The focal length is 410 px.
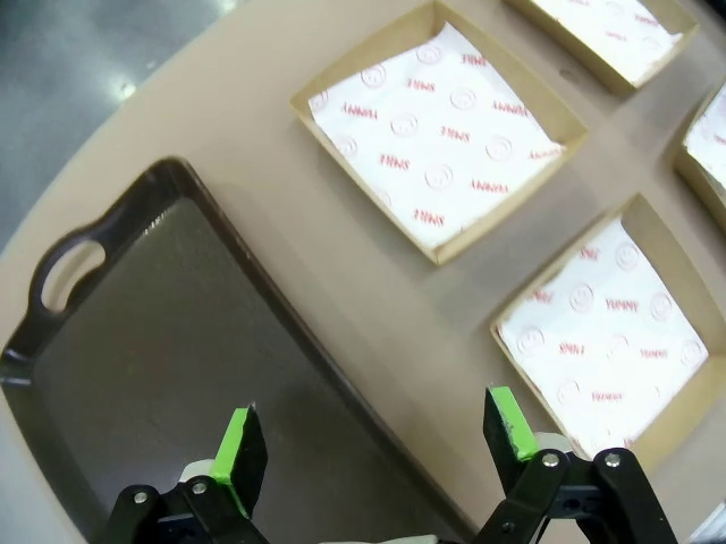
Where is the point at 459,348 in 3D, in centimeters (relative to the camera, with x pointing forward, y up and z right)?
(24.1, -4.3, 5.9)

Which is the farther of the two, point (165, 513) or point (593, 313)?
point (593, 313)

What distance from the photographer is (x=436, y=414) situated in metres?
0.24

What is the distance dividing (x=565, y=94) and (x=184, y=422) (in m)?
0.35

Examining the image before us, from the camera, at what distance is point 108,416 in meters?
0.27

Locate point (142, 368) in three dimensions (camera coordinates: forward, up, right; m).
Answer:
(0.264, -0.066, -0.159)

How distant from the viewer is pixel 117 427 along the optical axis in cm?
26.3

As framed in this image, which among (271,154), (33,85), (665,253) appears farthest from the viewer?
(33,85)

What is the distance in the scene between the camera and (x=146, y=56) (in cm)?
104.3

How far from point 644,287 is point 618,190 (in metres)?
0.07

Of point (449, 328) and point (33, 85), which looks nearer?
point (449, 328)

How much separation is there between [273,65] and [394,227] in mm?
159

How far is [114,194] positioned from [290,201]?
0.520 feet

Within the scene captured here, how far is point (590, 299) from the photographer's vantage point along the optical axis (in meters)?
0.23

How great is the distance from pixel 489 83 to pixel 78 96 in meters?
1.43

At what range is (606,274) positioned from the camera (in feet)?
0.76

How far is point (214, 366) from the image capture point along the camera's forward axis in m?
0.26

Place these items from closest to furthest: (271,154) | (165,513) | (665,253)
1. (165,513)
2. (665,253)
3. (271,154)

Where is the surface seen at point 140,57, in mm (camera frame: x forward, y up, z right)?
(1047, 708, -711)

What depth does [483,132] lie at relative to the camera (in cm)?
24.8

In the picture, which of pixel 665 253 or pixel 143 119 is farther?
pixel 143 119

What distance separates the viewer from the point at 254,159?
27.2 centimetres

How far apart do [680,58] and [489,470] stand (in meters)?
0.37
